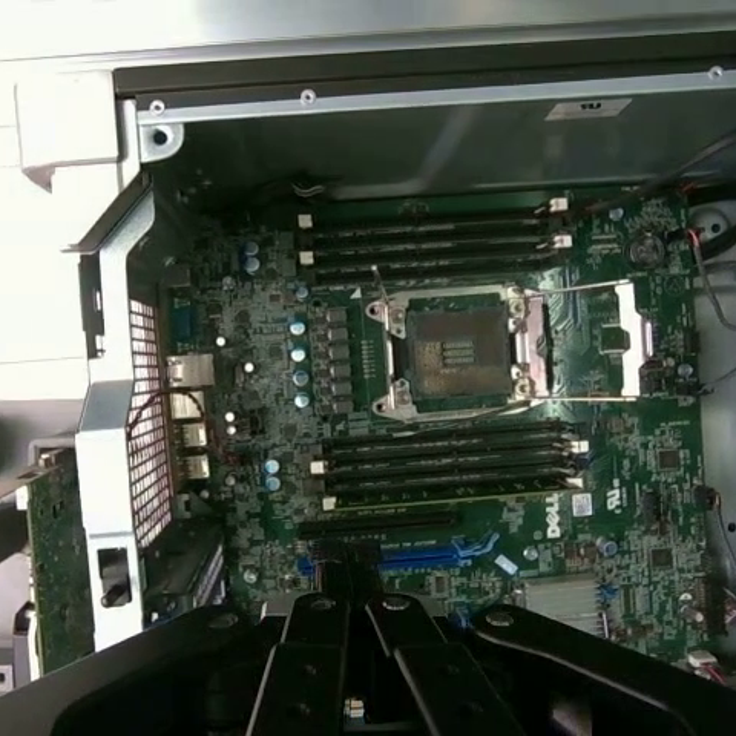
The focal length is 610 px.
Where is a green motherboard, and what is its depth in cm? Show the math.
Position in the image: (473, 405)
Edges: (184, 447), (697, 421)
Apparent span = √((697 − 184)² + (447 − 421)²) = 514 px
Real span ≈ 30.2 cm
Depth = focal length × real span / apparent span = 610 × 30.2 / 514 = 35.8 cm
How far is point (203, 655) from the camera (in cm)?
9.2
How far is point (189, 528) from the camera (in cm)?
31.7
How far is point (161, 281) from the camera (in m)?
0.320
